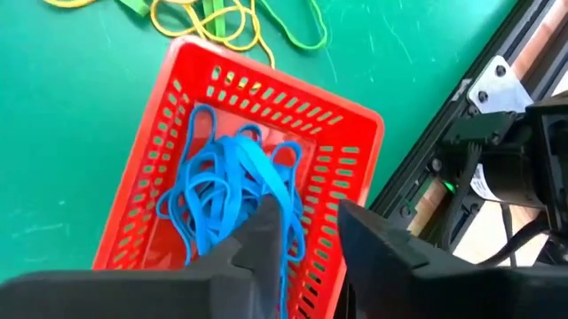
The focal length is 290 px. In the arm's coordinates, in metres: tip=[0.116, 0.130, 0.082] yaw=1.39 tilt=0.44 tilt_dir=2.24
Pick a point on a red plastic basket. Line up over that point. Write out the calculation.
Red plastic basket: at (342, 133)
Going straight down, the gripper lands at: (278, 189)
Gap right in the picture ≈ 0.038 m
Gap up in the picture ≈ 0.032 m
Picture right, in the arm's axes = (cos(yaw), sin(yaw)) = (cos(1.39), sin(1.39)) = (0.180, 0.984)
Picture up, in the arm's axes = (-sin(yaw), cos(yaw)) = (-0.984, 0.180)
Move = gap right × picture right + gap up × picture up = 0.038 × (0.180, 0.984) + 0.032 × (-0.984, 0.180) = (-0.025, 0.043) m
Target = tip + move = (0.116, 0.130) + (-0.025, 0.043) = (0.091, 0.173) m
Distance to move = √((-0.025)² + 0.043²) = 0.050 m
Lined up before the move (within 0.02 m)? 0.050 ≥ 0.02, so no
